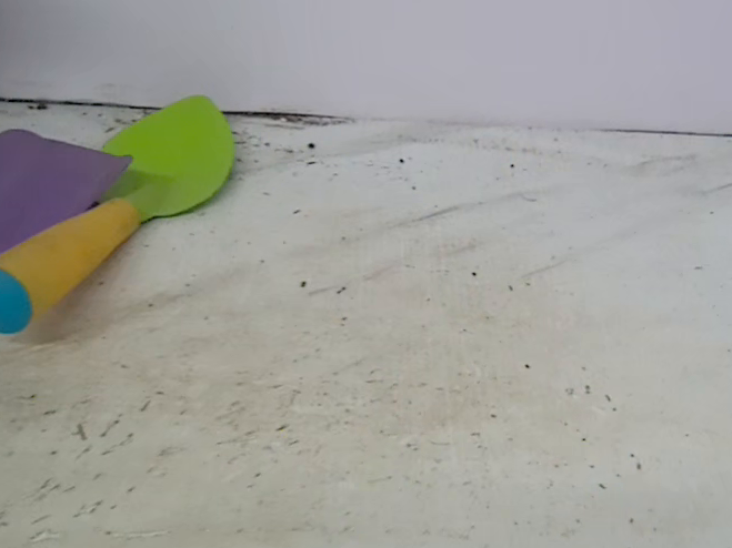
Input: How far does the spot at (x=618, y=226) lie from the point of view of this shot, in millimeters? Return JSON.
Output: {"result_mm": 418}
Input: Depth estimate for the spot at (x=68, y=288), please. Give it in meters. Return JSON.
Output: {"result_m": 0.347}
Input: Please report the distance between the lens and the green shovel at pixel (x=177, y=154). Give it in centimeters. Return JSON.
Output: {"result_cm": 46.1}
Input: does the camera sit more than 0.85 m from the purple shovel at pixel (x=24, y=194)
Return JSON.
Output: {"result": false}
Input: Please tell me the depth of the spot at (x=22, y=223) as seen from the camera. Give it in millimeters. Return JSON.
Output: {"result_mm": 399}
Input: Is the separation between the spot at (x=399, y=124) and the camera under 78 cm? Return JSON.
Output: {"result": true}
